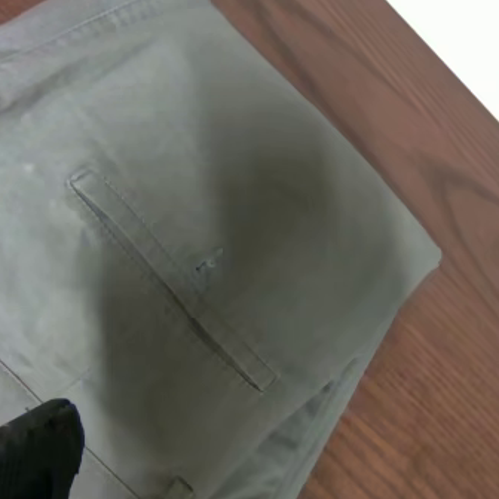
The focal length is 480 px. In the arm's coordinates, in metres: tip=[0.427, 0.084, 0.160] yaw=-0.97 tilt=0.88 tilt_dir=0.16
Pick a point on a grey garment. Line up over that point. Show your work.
Grey garment: at (129, 245)
Where the gripper would land: (157, 412)
Error right in the picture ~ -0.022 m
Error up in the picture ~ 0.074 m
Picture right, in the arm's axes = (cos(yaw), sin(yaw)) = (cos(-0.97), sin(-0.97)) = (0.565, -0.825)
Picture up, in the arm's axes = (-sin(yaw), cos(yaw)) = (0.825, 0.565)
Move = error right * picture right + error up * picture up = -0.022 * (0.565, -0.825) + 0.074 * (0.825, 0.565) = (0.049, 0.060) m
Target = tip + move = (0.427, 0.084) + (0.049, 0.060) = (0.476, 0.144) m
Length of the move = sqrt(0.049**2 + 0.060**2) = 0.077 m
Lined up already (within 0.02 m)? 0.077 >= 0.02, so no
